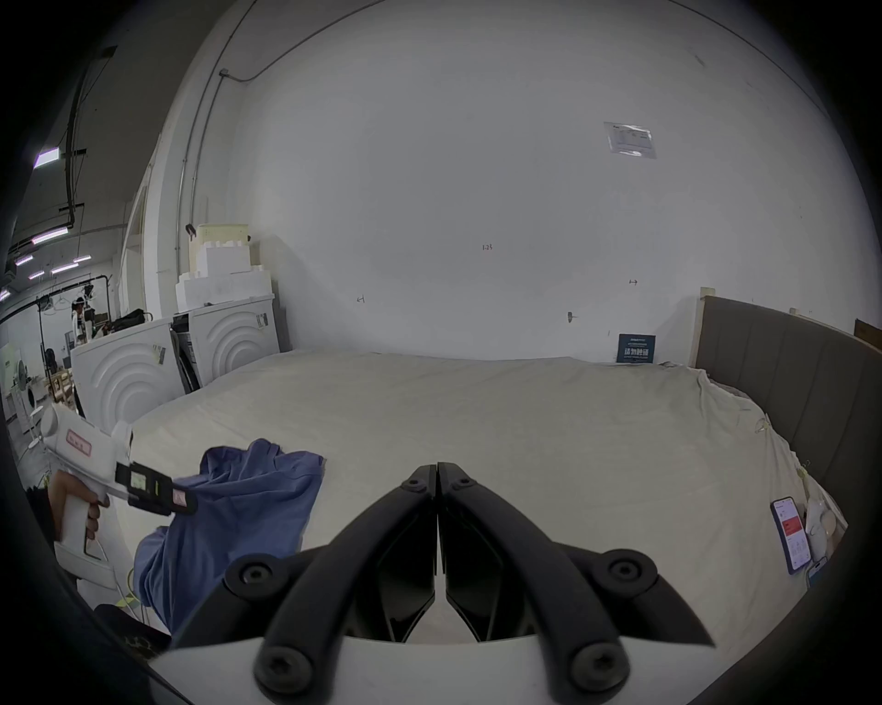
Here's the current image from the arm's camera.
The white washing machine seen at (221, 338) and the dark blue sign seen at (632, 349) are 191 cm apart.
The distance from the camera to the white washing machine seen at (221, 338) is 101 cm.
